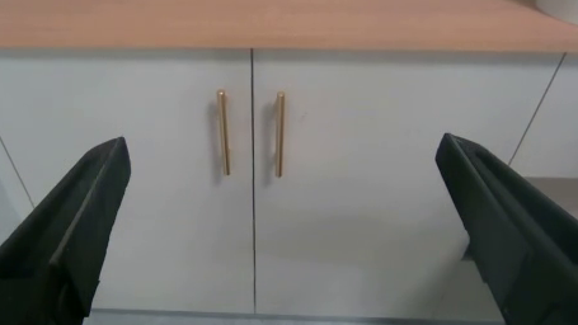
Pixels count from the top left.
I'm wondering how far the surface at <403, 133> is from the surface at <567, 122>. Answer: 9.4 inches
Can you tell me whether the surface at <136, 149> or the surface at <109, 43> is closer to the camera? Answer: the surface at <109, 43>
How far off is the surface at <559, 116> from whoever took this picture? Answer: 25.1 inches
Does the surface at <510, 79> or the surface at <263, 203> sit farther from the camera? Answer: the surface at <263, 203>
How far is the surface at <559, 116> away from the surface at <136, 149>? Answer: 25.2 inches
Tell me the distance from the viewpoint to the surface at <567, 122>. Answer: 25.5 inches
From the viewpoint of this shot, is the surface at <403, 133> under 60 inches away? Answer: yes
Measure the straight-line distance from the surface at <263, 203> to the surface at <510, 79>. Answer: 16.6 inches
